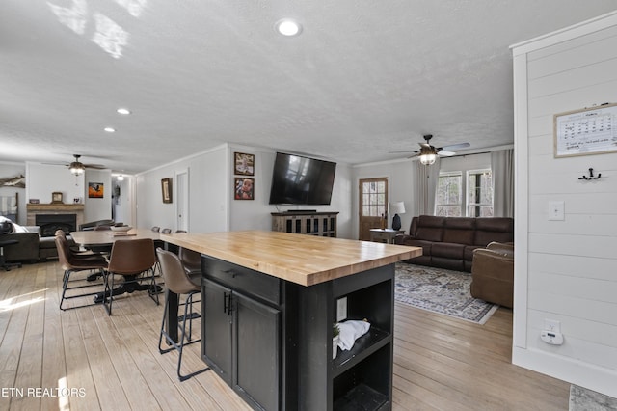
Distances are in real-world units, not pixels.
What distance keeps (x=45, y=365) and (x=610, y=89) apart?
439 centimetres

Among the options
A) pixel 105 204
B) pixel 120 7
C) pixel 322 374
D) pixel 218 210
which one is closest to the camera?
pixel 322 374

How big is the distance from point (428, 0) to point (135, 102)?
10.1 ft

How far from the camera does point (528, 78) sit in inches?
81.4

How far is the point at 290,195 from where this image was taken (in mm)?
6375

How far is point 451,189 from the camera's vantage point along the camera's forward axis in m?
6.46

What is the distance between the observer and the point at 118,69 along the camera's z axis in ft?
7.88

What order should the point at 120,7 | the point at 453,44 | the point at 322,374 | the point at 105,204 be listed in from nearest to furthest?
the point at 322,374 < the point at 120,7 < the point at 453,44 < the point at 105,204

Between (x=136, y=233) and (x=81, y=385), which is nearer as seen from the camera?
(x=81, y=385)

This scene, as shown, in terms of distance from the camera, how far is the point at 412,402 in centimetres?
175

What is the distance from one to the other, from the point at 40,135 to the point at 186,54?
14.1 feet

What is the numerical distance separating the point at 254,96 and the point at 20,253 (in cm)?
594

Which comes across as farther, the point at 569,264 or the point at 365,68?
the point at 365,68

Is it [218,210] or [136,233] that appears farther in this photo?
[218,210]

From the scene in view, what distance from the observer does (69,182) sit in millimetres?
7906

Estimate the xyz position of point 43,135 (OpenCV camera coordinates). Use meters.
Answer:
(-4.39, -1.16, 4.65)

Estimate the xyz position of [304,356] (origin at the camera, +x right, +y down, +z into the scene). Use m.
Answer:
(-0.02, 0.76, 1.41)

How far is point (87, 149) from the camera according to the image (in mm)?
5766

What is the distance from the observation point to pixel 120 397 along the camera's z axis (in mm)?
1782

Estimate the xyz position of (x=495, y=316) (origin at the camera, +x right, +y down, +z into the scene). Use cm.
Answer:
(206, 123, 309)

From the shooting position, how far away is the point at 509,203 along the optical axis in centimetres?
544

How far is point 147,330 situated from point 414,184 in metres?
6.12

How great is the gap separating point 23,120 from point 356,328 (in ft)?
16.6
